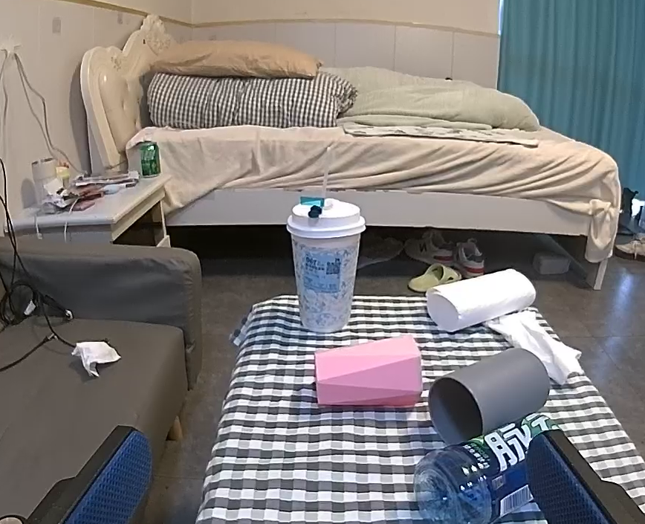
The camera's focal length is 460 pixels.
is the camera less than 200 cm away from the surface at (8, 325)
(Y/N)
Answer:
Y
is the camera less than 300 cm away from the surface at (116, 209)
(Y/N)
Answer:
Y
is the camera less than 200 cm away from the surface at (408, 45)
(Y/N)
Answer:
N
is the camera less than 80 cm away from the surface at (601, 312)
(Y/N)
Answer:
N
